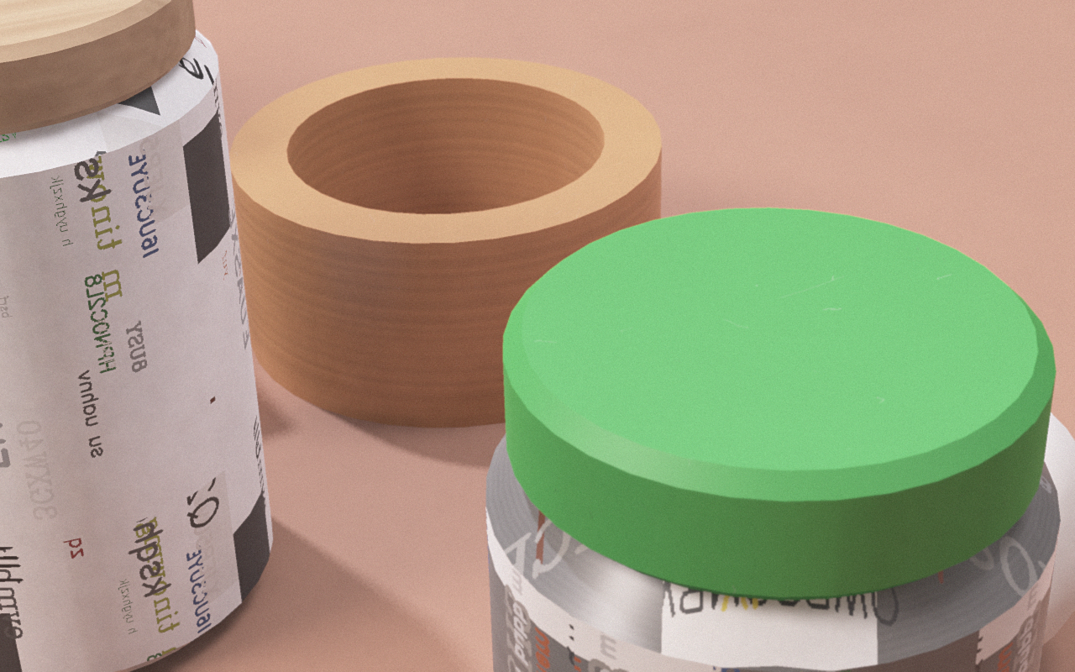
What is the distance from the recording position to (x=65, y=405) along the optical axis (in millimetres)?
332

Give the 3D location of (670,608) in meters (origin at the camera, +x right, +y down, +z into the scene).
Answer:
(0.013, 0.026, 0.185)

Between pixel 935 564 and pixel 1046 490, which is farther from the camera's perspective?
pixel 1046 490

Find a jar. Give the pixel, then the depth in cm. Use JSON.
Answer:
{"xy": [772, 455], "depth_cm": 17.7}

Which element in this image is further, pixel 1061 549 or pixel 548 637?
pixel 1061 549

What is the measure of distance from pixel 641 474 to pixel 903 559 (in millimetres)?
26

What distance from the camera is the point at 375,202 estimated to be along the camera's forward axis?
0.505m

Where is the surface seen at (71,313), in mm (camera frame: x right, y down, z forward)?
(-78, -4, 325)

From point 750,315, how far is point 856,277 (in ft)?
0.046

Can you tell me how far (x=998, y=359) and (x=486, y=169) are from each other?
0.324 metres

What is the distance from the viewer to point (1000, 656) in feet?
0.629

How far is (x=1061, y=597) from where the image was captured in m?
0.339

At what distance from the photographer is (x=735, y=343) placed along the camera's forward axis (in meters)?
0.195

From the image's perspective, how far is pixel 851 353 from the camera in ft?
0.631

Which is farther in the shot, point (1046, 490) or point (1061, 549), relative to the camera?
point (1061, 549)

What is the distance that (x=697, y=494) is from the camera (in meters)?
0.176

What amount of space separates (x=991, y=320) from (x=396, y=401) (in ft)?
0.839

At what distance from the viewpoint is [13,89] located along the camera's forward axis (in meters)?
0.306
